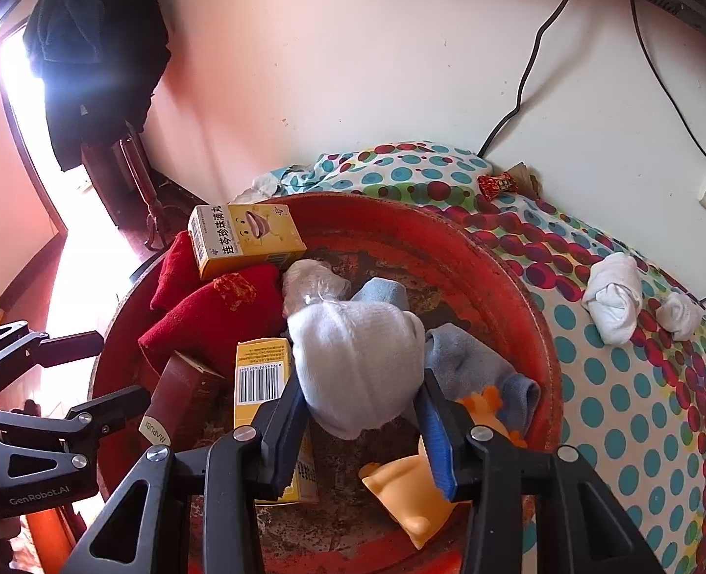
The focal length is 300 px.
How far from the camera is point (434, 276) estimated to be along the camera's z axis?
0.792 feet

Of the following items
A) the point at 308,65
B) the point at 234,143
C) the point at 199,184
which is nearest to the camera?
the point at 308,65

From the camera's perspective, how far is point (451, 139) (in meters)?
0.37

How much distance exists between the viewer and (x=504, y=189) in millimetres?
314

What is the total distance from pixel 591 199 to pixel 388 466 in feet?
1.21

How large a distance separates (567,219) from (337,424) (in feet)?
1.18

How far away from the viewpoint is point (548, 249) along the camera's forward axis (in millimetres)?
258

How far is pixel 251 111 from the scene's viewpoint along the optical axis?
636 millimetres

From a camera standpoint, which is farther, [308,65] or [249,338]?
[308,65]

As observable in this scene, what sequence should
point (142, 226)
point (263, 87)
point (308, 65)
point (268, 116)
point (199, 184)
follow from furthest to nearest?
point (142, 226)
point (199, 184)
point (268, 116)
point (263, 87)
point (308, 65)

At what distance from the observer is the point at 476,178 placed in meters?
0.31

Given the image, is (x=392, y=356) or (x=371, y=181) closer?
(x=392, y=356)

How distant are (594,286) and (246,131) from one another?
82.3cm

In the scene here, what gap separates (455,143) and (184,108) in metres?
1.07

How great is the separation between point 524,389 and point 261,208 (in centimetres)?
22.7

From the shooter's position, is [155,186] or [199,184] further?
[155,186]

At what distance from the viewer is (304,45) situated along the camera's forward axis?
1.342 feet

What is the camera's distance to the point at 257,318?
0.612ft

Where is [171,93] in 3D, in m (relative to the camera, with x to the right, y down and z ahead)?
(-0.751, -0.809, 0.889)

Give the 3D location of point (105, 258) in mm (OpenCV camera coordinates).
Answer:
(-1463, -189, 1330)

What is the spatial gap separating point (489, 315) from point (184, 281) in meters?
0.23

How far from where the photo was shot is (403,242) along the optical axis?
0.27 m

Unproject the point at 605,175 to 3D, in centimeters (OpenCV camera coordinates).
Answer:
(29.2, -13.4, 24.1)
